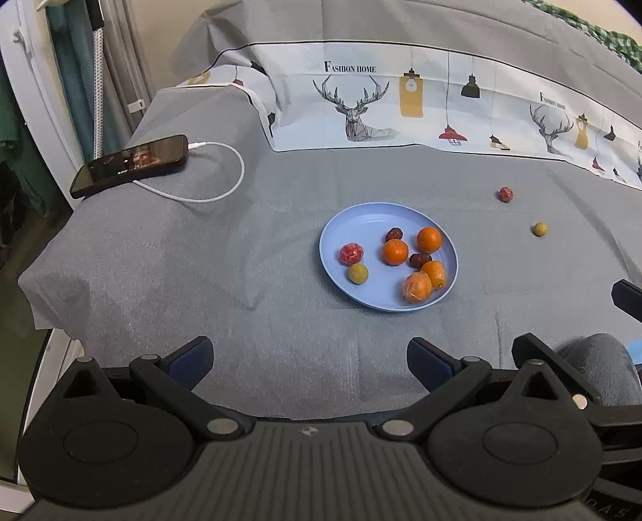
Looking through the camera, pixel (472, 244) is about 17.0 inches away.
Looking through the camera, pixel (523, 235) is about 17.4 inches away.
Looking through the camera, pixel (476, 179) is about 21.3 inches away.
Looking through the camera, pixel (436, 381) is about 4.2 inches away.
